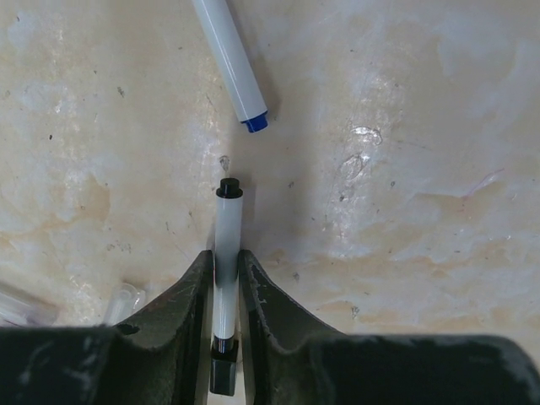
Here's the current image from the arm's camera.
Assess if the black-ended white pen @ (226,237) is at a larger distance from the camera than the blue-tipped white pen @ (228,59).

yep

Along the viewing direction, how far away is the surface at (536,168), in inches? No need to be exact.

5 in

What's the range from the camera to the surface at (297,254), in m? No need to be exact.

0.15 m

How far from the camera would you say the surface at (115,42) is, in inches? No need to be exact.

5 in

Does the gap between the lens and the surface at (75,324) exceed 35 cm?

nope

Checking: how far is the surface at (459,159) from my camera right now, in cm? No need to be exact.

13 cm

